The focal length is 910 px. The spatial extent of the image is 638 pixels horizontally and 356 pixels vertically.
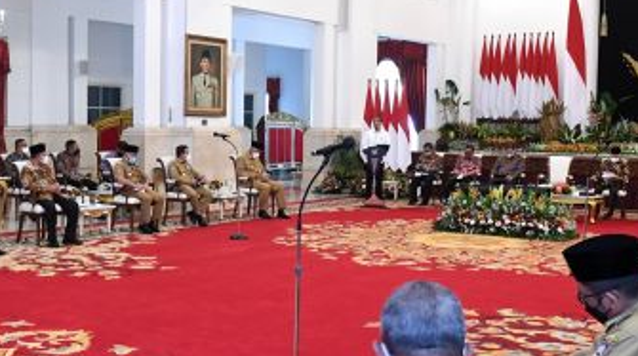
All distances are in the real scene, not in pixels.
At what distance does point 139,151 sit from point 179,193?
4.78 feet

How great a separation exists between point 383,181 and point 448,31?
5.15m

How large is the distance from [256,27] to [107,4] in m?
4.49

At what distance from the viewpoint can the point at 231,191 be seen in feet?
40.7

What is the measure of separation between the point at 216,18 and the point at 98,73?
450cm

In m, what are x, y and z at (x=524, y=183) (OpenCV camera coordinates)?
(3.47, 0.10, 15.81)

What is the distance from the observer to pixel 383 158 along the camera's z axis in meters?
14.8

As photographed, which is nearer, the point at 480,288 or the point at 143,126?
the point at 480,288

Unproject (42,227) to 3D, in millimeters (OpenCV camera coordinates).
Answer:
(-3158, 568, 10137)

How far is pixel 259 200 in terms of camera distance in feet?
42.0

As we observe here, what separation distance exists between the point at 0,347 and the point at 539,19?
16.1 meters

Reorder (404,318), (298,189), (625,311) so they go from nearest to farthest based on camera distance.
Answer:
(404,318)
(625,311)
(298,189)

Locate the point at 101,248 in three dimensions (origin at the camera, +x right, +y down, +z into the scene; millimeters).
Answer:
(-2303, 749, 9456)

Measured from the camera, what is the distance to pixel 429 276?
27.1 feet

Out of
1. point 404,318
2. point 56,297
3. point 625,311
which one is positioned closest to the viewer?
point 404,318

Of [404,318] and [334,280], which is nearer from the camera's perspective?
[404,318]

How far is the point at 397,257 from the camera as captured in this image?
9.44 metres

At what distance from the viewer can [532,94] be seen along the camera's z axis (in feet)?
63.1

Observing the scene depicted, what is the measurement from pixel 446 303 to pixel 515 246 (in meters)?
8.92

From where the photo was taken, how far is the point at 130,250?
9392 mm

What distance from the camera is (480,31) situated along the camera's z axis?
20257 millimetres

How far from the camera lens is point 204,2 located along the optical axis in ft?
45.0

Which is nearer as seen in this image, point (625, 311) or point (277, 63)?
point (625, 311)
